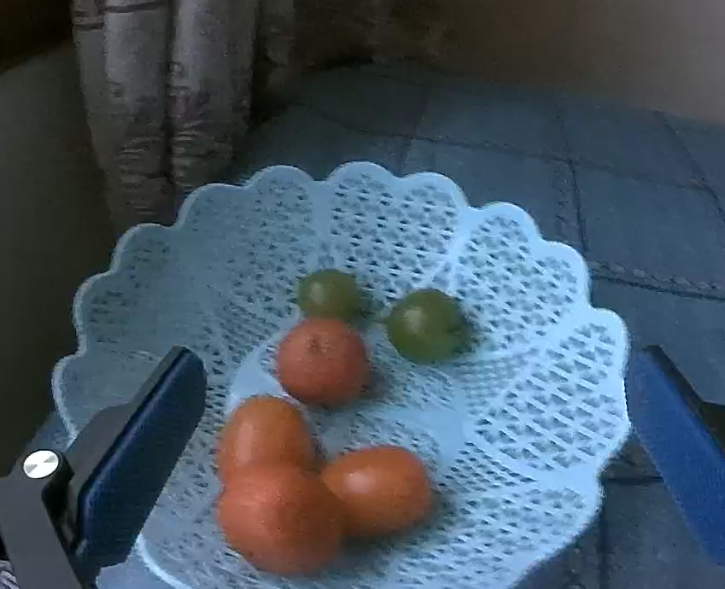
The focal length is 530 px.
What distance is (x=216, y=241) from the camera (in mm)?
251

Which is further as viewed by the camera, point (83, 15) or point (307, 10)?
point (307, 10)

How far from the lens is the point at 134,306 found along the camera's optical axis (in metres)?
0.216

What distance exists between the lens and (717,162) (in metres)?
0.401

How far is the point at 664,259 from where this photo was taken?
0.981 ft

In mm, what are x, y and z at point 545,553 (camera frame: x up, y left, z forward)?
(-76, -49, 131)

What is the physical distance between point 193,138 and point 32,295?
150mm

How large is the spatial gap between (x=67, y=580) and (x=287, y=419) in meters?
0.138

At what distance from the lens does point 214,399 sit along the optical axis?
22.5 centimetres

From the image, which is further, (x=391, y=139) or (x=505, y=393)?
(x=391, y=139)

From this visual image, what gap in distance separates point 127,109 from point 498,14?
1.018 metres

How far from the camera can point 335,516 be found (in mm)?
152

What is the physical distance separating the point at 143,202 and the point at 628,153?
382 mm

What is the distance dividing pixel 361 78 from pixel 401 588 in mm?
449

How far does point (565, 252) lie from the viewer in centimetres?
22.1

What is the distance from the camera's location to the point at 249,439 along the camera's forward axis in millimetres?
179

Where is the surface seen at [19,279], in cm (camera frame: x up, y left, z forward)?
(0.0, 21.7, 28.1)

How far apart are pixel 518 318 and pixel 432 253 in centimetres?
5.7

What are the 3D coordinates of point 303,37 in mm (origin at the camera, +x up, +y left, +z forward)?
(279, 70, 526)

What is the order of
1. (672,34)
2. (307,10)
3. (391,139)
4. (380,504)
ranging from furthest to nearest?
(672,34) → (307,10) → (391,139) → (380,504)

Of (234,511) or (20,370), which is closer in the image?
(234,511)

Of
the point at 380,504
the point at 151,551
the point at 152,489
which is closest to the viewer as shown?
the point at 152,489

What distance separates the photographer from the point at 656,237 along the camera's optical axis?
0.315m
